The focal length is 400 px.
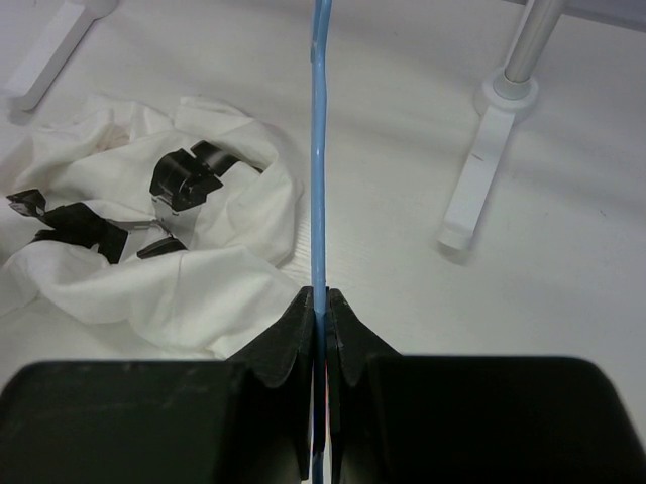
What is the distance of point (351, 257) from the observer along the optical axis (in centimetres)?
37.8

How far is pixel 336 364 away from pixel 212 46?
0.49 meters

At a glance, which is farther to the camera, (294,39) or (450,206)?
(294,39)

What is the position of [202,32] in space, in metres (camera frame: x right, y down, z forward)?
(-0.145, -0.257, 0.487)

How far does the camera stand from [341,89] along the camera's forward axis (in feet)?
1.46

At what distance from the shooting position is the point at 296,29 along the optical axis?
0.48m

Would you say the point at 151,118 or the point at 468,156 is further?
the point at 151,118

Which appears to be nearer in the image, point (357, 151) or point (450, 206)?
point (450, 206)

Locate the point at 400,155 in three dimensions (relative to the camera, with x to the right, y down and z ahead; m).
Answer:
(0.084, -0.088, 0.412)

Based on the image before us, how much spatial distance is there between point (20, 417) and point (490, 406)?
37 millimetres

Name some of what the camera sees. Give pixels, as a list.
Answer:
- hanger (319, 151)

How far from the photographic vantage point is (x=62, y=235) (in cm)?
37.3

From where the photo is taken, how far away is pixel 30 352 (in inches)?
14.38

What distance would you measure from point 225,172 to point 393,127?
0.598 ft

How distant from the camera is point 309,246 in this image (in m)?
0.39

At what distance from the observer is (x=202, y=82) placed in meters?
0.46

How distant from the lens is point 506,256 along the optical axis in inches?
14.53

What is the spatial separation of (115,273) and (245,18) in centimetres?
35.5
